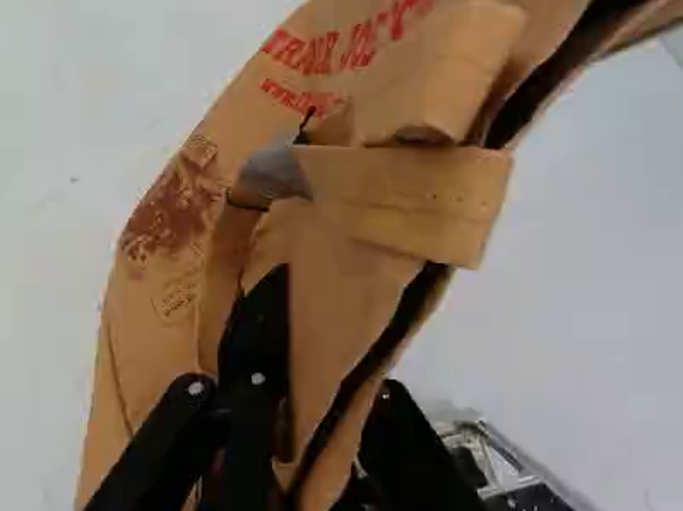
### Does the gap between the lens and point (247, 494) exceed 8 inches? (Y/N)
N

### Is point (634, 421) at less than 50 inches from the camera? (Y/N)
Y

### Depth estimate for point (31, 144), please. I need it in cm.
82.5

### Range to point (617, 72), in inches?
36.0

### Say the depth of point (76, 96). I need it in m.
0.845

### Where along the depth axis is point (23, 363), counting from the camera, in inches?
30.5

